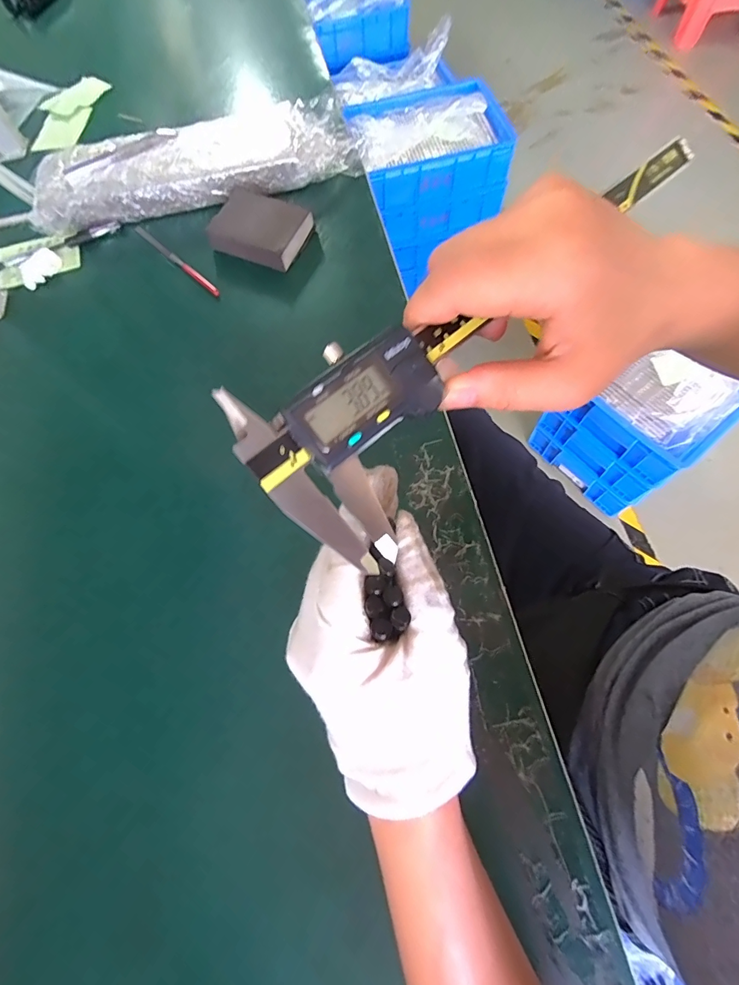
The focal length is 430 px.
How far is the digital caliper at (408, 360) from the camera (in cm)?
18.8
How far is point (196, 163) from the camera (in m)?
0.48
